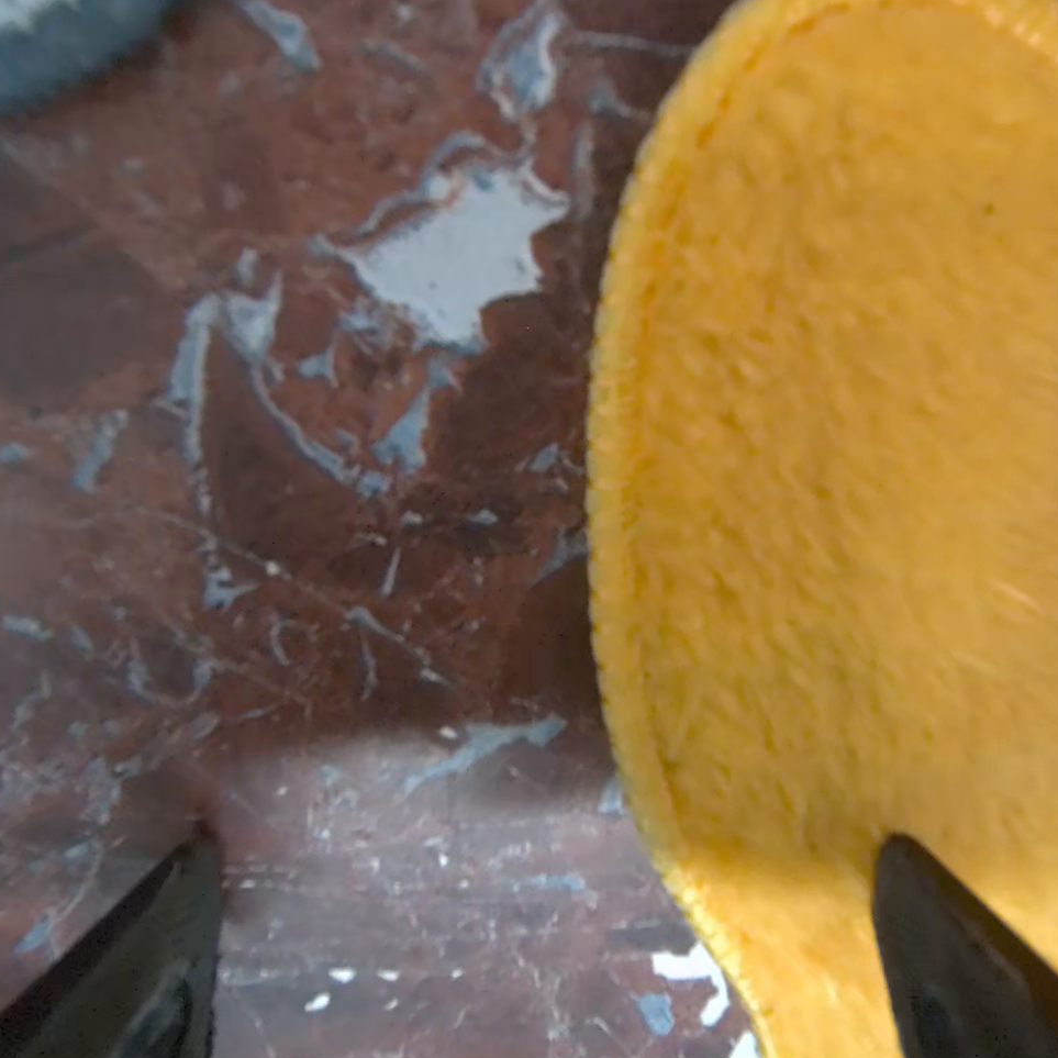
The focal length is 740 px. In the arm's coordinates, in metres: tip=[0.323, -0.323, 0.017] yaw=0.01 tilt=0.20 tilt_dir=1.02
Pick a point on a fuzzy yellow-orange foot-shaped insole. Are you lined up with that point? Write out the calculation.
Fuzzy yellow-orange foot-shaped insole: at (887, 279)
Where the gripper would land: (547, 848)
Gap right in the image ≈ 0.035 m
Gap up in the image ≈ 0.071 m
Image right, in the arm's axes = (cos(yaw), sin(yaw)) = (cos(0.01), sin(0.01)) = (1.000, 0.010)
Image up, in the arm's axes = (-sin(yaw), cos(yaw)) = (-0.010, 1.000)
Move = gap right × image right + gap up × image up = 0.035 × (1.000, 0.010) + 0.071 × (-0.010, 1.000) = (0.034, 0.071) m
New position = tip + move = (0.323, -0.323) + (0.034, 0.071) = (0.357, -0.252) m
Length of the move = √(0.034² + 0.071²) = 0.079 m
Lined up (within 0.02 m)? 0.079 ≥ 0.02, so no
